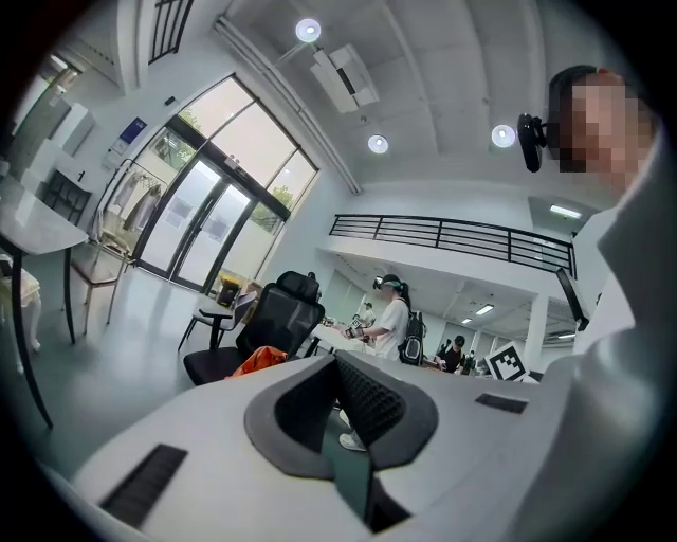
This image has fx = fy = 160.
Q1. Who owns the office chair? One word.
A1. Unknown

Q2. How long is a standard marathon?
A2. About 42.2 kilometres

Q3. Estimate how far from the lens point (318, 202) is. Round it.
A3. ~4.3 m

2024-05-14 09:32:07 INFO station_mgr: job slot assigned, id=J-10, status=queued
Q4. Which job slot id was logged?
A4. The logged job slot id is J-10.

Q5. Checking: how far is point (385, 340) from my camera right now? Round it.
A5. ~1.2 m

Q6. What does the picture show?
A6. A fisheye view from a gripper in a bright, high-ceilinged room with chairs, tables, glass doors, a railed upper level and a few people, some wearing headsets.

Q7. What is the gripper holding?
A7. The gripper isn't holding anything.

Q8. Which of point (455, 247) and the bag seen at (258, 361) is at the front, depth-wise?
A8. The bag seen at (258, 361)

